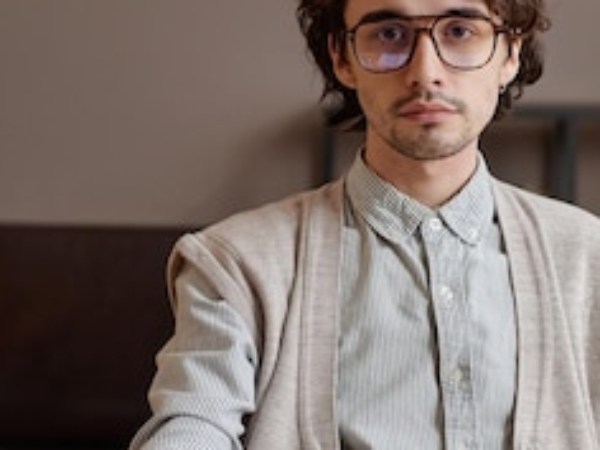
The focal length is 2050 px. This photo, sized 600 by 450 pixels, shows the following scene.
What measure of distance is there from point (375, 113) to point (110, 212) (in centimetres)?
274

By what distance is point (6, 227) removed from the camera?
394 centimetres

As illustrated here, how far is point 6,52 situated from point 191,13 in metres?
0.42

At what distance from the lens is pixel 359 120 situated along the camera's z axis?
2.18m

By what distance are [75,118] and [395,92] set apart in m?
2.77

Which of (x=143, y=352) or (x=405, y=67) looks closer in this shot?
(x=405, y=67)

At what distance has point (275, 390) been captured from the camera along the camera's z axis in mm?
1956

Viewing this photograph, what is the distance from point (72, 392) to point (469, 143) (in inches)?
75.0

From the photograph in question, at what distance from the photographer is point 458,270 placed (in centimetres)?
203

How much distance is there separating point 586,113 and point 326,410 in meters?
2.52

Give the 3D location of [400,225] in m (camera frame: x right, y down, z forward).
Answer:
(0.10, 0.00, 2.03)

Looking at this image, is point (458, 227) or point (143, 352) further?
point (143, 352)

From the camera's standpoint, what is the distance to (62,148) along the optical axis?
4.67 metres

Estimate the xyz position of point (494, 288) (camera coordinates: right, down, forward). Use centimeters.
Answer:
(19, 6, 203)

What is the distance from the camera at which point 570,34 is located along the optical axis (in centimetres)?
465

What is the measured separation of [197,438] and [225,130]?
2.82 metres

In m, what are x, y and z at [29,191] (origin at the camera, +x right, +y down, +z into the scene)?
(-0.61, -0.08, 4.68)

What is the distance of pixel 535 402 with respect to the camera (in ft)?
6.48

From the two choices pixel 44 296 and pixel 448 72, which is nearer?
pixel 448 72

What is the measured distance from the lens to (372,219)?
6.69 ft

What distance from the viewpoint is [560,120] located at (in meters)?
4.45
